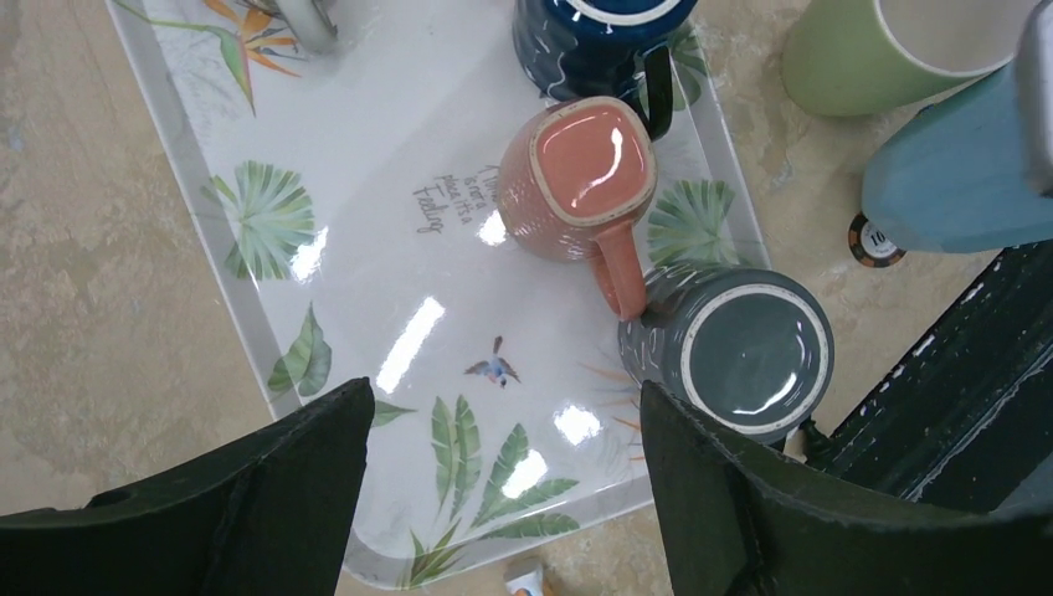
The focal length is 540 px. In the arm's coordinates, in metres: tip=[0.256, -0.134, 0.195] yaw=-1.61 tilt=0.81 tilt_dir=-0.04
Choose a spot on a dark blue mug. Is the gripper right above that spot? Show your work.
Dark blue mug: pixel (590, 42)
Going straight down, the gripper lands at: (517, 333)
Offset right in the image: about 0.033 m
Offset up in the image: about 0.140 m
Image right, in the arm's axes = (cos(yaw), sin(yaw)) = (cos(-1.61), sin(-1.61)) = (-0.039, -0.999)
Image up, in the arm's axes = (-sin(yaw), cos(yaw)) = (0.999, -0.039)
Move = offset right * image right + offset up * image up = 0.033 * (-0.039, -0.999) + 0.140 * (0.999, -0.039) = (0.139, -0.038) m
Target = tip + move = (0.256, -0.134) + (0.139, -0.038) = (0.395, -0.172) m
Distance to move = sqrt(0.139^2 + (-0.038)^2) = 0.144 m
Lined up (within 0.02 m)? 0.144 >= 0.02, so no
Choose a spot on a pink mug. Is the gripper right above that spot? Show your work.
Pink mug: pixel (575, 179)
Going straight down, the gripper lands at: (517, 333)
Offset right in the image: about 0.024 m
Offset up in the image: about 0.073 m
Image right, in the arm's axes = (cos(yaw), sin(yaw)) = (cos(-1.61), sin(-1.61)) = (-0.039, -0.999)
Image up, in the arm's axes = (-sin(yaw), cos(yaw)) = (0.999, -0.039)
Move = offset right * image right + offset up * image up = 0.024 * (-0.039, -0.999) + 0.073 * (0.999, -0.039) = (0.072, -0.027) m
Target = tip + move = (0.256, -0.134) + (0.072, -0.027) = (0.328, -0.161) m
Distance to move = sqrt(0.072^2 + (-0.027)^2) = 0.077 m
Lined up (within 0.02 m)? 0.077 >= 0.02, so no
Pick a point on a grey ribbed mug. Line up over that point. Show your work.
Grey ribbed mug: pixel (729, 340)
Going straight down, the gripper lands at: (517, 333)
Offset right in the image: about 0.098 m
Offset up in the image: about 0.006 m
Image right, in the arm's axes = (cos(yaw), sin(yaw)) = (cos(-1.61), sin(-1.61)) = (-0.039, -0.999)
Image up, in the arm's axes = (-sin(yaw), cos(yaw)) = (0.999, -0.039)
Move = offset right * image right + offset up * image up = 0.098 * (-0.039, -0.999) + 0.006 * (0.999, -0.039) = (0.002, -0.098) m
Target = tip + move = (0.256, -0.134) + (0.002, -0.098) = (0.258, -0.232) m
Distance to move = sqrt(0.002^2 + (-0.098)^2) = 0.098 m
Lined up to begin with (within 0.02 m)? 0.098 >= 0.02, so no
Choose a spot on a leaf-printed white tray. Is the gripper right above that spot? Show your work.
Leaf-printed white tray: pixel (334, 152)
Going straight down, the gripper lands at: (517, 333)
Offset right in the image: about -0.109 m
Offset up in the image: about 0.107 m
Image right, in the arm's axes = (cos(yaw), sin(yaw)) = (cos(-1.61), sin(-1.61)) = (-0.039, -0.999)
Image up, in the arm's axes = (-sin(yaw), cos(yaw)) = (0.999, -0.039)
Move = offset right * image right + offset up * image up = -0.109 * (-0.039, -0.999) + 0.107 * (0.999, -0.039) = (0.111, 0.105) m
Target = tip + move = (0.256, -0.134) + (0.111, 0.105) = (0.367, -0.029) m
Distance to move = sqrt(0.111^2 + 0.105^2) = 0.153 m
Lined up (within 0.02 m)? 0.153 >= 0.02, so no
